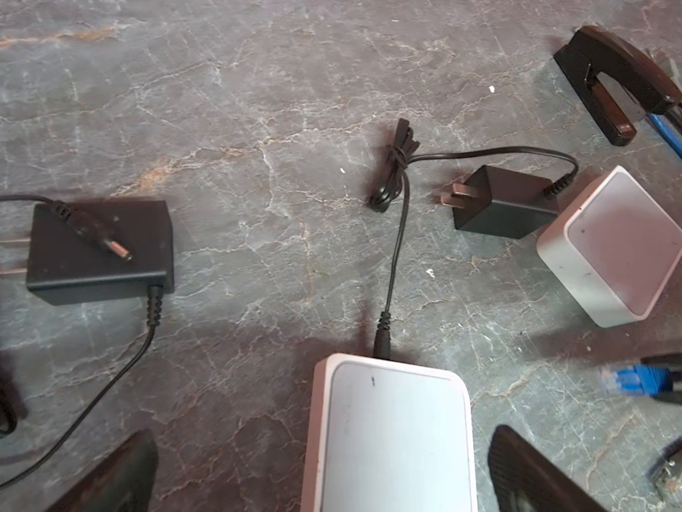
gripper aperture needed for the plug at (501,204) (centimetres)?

about 4.0 cm

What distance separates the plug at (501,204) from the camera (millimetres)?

about 193 mm

